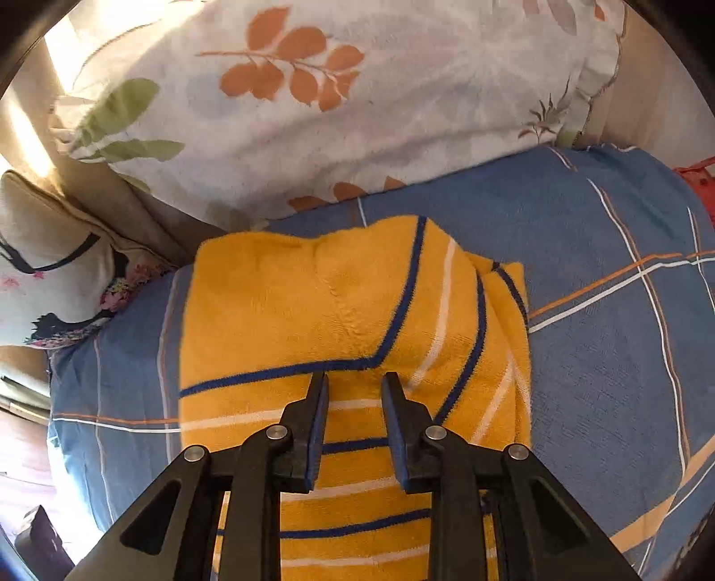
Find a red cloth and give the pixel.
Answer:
(697,179)

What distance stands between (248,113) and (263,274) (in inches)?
4.00

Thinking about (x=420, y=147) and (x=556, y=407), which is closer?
(x=556, y=407)

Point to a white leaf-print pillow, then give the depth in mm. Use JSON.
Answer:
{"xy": [335, 103], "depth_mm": 133}

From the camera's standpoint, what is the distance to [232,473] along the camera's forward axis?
6.3 centimetres

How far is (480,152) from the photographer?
19.1 cm

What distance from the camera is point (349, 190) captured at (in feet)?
0.708

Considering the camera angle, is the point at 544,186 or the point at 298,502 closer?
the point at 298,502

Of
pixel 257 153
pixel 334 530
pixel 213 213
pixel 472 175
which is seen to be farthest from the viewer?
pixel 213 213

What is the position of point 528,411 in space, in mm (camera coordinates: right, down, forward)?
(90, 54, 113)

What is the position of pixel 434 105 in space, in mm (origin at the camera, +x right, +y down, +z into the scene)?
(54, -136, 142)

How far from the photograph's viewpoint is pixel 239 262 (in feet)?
0.519

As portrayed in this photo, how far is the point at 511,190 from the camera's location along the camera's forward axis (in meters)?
0.180

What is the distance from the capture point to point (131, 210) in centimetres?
21.2

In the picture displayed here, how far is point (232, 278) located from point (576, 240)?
241 millimetres

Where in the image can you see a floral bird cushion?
(40, 291)

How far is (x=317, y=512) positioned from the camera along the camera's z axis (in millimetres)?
93

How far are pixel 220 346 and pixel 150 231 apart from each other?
24.1 cm

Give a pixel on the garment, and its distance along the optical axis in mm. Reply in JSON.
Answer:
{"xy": [313, 313], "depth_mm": 126}

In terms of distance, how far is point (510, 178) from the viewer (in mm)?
184

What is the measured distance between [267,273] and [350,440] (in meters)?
0.097
